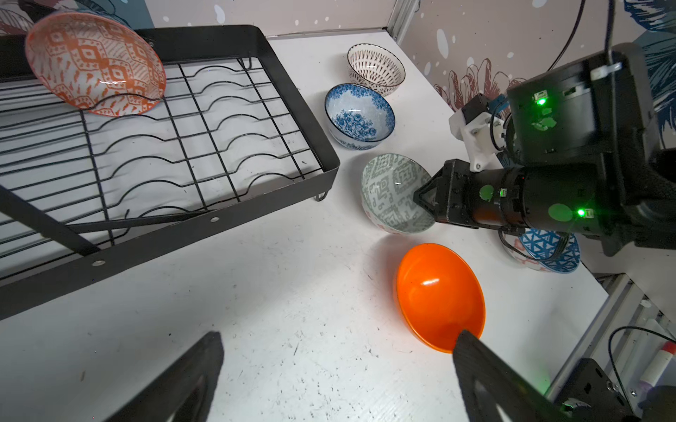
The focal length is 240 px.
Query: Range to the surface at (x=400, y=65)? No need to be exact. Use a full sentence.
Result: Measured from the camera, the surface at (x=400, y=65) is 46 cm away.
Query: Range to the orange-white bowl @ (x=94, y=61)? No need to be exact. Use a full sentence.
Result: Measured from the camera, the orange-white bowl @ (x=94, y=61) is 30 cm away.
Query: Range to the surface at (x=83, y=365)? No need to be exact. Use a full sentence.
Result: Measured from the camera, the surface at (x=83, y=365) is 22 cm away.
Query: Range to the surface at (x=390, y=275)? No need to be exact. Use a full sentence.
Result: Measured from the camera, the surface at (x=390, y=275) is 33 cm away.
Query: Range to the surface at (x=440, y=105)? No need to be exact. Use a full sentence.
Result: Measured from the camera, the surface at (x=440, y=105) is 54 cm away.
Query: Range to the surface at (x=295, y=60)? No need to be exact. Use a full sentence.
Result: Measured from the camera, the surface at (x=295, y=60) is 48 cm away.
